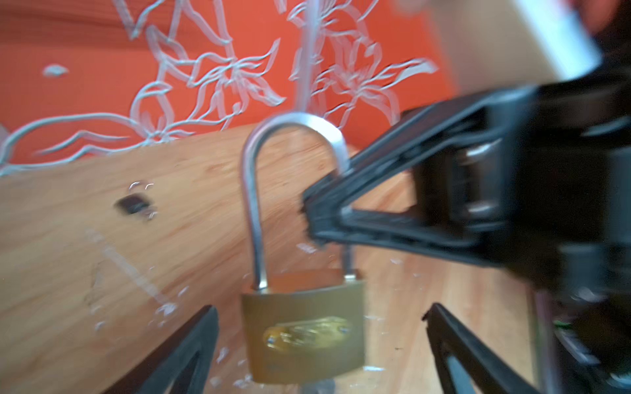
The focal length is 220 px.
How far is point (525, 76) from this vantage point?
85 mm

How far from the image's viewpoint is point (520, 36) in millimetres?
81

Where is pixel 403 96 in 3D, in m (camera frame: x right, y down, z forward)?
(0.227, -0.239, 0.606)

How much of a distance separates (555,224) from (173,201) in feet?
1.410

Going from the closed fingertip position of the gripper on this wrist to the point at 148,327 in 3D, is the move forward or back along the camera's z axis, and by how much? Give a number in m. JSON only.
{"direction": "forward", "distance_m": 0.125}

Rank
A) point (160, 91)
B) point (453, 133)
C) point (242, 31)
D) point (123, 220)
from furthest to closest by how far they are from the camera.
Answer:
1. point (242, 31)
2. point (160, 91)
3. point (123, 220)
4. point (453, 133)

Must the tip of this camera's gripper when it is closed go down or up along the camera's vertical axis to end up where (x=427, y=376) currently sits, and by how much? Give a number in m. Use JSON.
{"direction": "down", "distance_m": 0.129}

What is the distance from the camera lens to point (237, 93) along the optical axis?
0.616 meters

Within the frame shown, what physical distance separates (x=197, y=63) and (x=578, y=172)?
24.77 inches

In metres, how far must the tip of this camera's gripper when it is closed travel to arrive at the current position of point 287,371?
0.030

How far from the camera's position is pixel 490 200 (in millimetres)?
84

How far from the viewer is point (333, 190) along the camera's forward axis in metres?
0.087

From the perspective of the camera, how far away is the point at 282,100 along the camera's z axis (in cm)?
75.5

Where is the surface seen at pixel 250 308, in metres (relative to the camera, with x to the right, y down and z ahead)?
(-0.031, 0.049, 0.097)

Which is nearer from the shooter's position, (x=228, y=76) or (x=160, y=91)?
(x=160, y=91)

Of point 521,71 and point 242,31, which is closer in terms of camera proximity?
point 521,71

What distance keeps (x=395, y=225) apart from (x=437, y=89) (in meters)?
0.583

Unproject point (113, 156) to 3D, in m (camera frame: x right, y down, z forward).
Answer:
(-0.398, -0.058, 0.423)

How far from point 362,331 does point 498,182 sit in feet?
0.267

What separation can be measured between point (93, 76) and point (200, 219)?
0.322 meters

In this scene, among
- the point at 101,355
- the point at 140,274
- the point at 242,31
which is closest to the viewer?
the point at 101,355

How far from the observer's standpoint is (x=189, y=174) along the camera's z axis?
1.382 feet

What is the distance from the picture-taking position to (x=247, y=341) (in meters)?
0.100

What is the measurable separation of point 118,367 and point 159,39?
0.510 meters

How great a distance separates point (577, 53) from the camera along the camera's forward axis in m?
0.075

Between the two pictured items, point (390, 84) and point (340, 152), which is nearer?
point (340, 152)

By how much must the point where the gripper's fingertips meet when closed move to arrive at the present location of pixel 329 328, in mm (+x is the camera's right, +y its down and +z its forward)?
(4, 6, 3)
